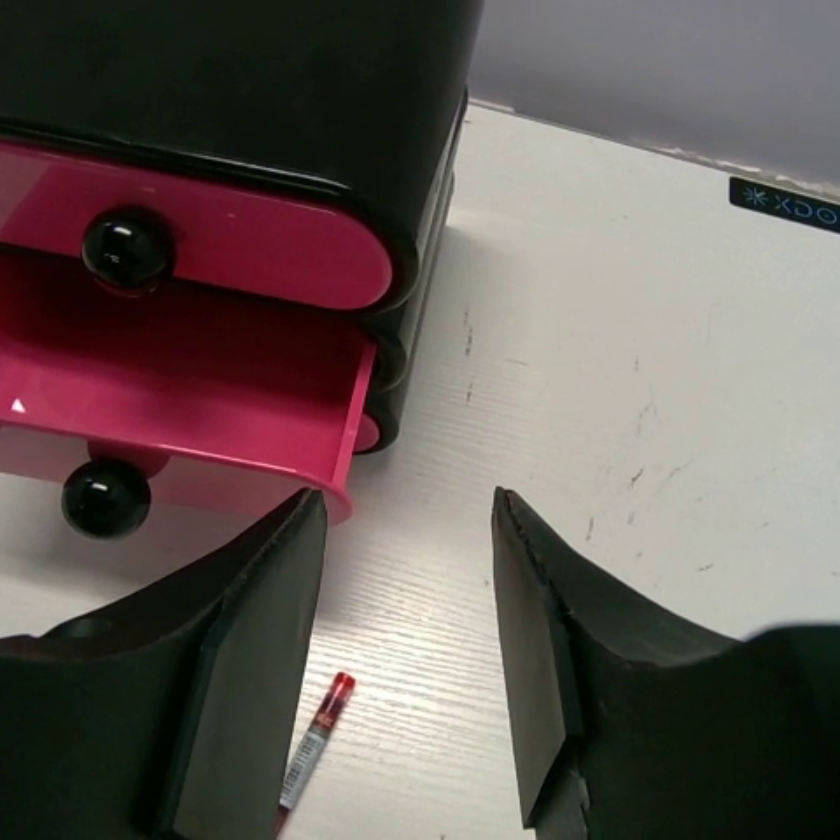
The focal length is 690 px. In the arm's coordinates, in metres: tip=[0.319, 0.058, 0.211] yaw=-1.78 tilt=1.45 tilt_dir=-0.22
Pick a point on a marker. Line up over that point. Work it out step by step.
Marker: pixel (301, 765)
Going straight down, the gripper lands at: (379, 691)
Error right in the picture ≈ -0.032 m
Error up in the picture ≈ -0.031 m
Picture right, in the arm's axes = (cos(yaw), sin(yaw)) = (cos(-1.78), sin(-1.78)) = (-0.208, -0.978)
Picture up, in the arm's axes = (-sin(yaw), cos(yaw)) = (0.978, -0.208)
Move = error right * picture right + error up * picture up = -0.032 * (-0.208, -0.978) + (-0.031) * (0.978, -0.208) = (-0.024, 0.038) m
Target = tip + move = (0.319, 0.058) + (-0.024, 0.038) = (0.295, 0.096) m
Length of the move = sqrt((-0.024)^2 + 0.038^2) = 0.045 m
Lined up to begin with (within 0.02 m)? 0.045 >= 0.02, so no
